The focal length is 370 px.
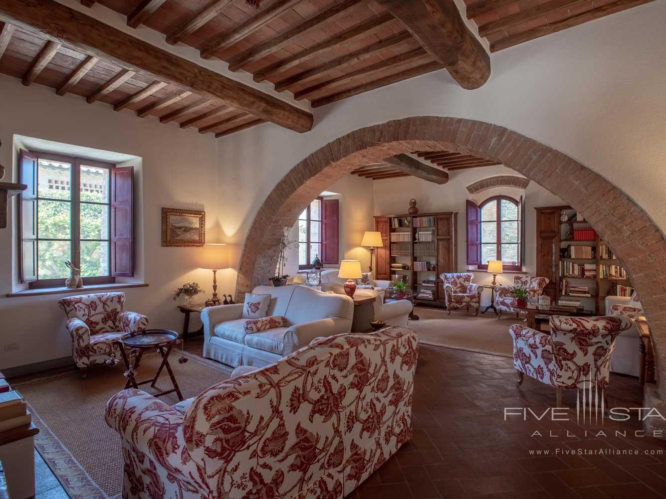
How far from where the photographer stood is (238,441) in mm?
1444

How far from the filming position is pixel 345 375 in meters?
1.90

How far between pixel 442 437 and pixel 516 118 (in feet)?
9.27

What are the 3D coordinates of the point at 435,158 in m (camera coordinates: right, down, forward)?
(2.08, -1.84, 7.47)

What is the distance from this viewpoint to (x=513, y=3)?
2.86 meters

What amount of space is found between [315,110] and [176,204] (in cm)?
245

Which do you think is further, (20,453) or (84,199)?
(84,199)

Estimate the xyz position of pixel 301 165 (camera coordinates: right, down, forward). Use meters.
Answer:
(-0.43, -1.15, 5.02)

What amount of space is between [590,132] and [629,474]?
251cm

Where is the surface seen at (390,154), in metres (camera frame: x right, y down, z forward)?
(0.72, -1.19, 4.60)

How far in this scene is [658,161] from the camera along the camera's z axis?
2748mm

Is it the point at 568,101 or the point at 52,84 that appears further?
the point at 52,84

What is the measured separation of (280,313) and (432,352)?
2.11 meters

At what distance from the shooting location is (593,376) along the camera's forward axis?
3.12 m

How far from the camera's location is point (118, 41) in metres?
3.06

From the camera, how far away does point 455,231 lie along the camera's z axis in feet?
27.8

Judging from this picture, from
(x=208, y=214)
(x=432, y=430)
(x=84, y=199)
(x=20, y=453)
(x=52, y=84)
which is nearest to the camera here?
(x=20, y=453)

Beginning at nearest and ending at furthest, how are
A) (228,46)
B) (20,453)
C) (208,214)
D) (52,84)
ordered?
(20,453) → (228,46) → (52,84) → (208,214)

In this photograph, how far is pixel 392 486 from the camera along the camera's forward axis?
7.23 ft

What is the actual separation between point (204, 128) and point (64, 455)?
15.0 ft

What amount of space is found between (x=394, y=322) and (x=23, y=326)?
4.43 meters

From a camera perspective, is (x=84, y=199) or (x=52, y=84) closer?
(x=52, y=84)

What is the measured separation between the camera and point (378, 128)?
13.9 feet
